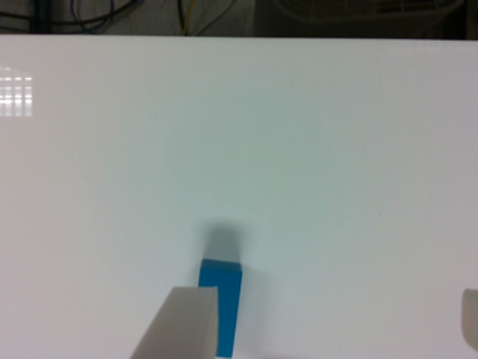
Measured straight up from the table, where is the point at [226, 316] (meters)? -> 0.026 m
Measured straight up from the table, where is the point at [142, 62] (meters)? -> 0.000 m
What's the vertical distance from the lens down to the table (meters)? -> 0.337 m
